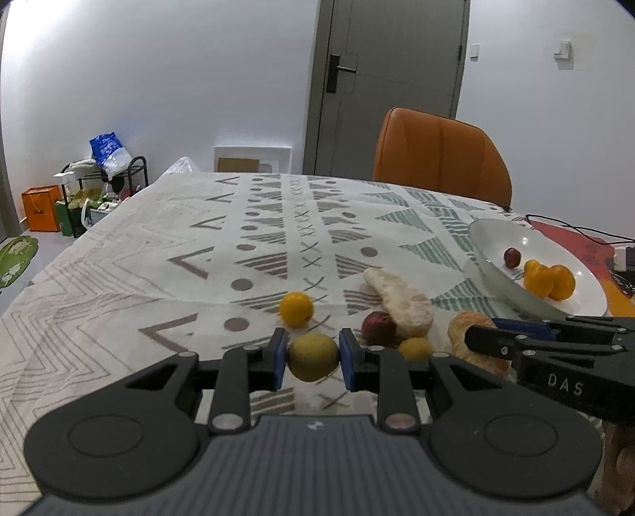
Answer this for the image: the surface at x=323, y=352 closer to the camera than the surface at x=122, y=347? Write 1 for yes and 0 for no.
1

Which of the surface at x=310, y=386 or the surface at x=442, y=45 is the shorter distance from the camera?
the surface at x=310, y=386

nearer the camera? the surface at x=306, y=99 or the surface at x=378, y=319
the surface at x=378, y=319

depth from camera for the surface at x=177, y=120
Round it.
~1.44 meters

